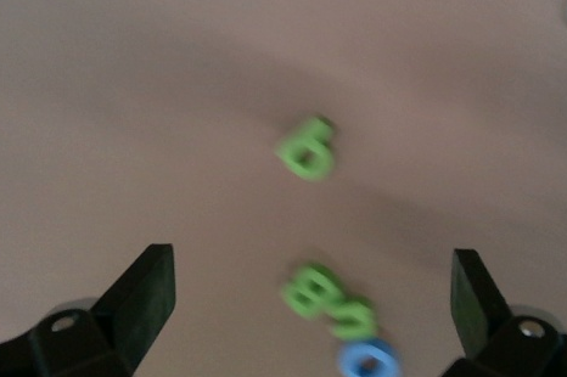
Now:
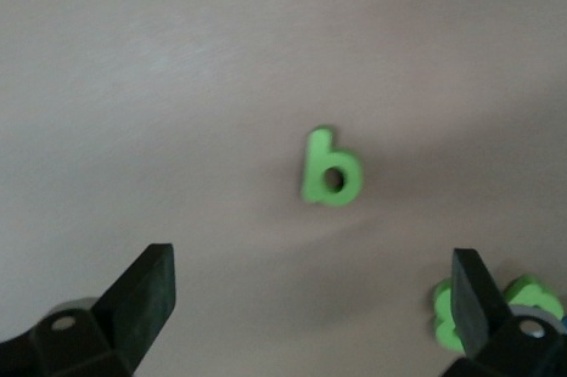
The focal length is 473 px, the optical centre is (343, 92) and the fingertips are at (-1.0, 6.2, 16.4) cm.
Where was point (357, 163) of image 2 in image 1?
[331, 161]
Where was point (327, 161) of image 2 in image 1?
[308, 142]
